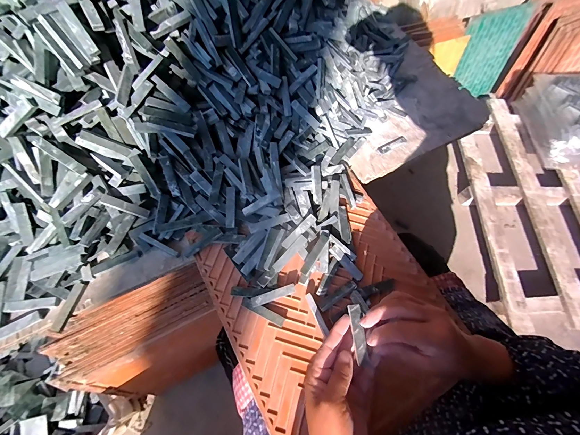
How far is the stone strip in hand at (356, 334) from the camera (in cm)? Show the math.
Opposite edges: (353, 304), (363, 365)
Actual size ≈ 7.1 cm
Size in pixels = √((363 − 353)² + (365 − 304)²) = 62 px
Focal length ≈ 270 px
Depth = focal length × actual size / size in pixels = 270 × 7.1 / 62 = 30.9 cm
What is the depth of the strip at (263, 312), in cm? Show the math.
Opposite edges: (242, 300), (283, 323)
Actual size ≈ 6.5 cm
Size in pixels = √((283 − 242)² + (323 − 300)²) = 47 px
Depth = focal length × actual size / size in pixels = 270 × 6.5 / 47 = 37.3 cm
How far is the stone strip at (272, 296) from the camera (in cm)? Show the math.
Opposite edges: (251, 303), (294, 287)
Actual size ≈ 6.5 cm
Size in pixels = √((294 − 251)² + (303 − 287)²) = 46 px
Depth = focal length × actual size / size in pixels = 270 × 6.5 / 46 = 38.2 cm
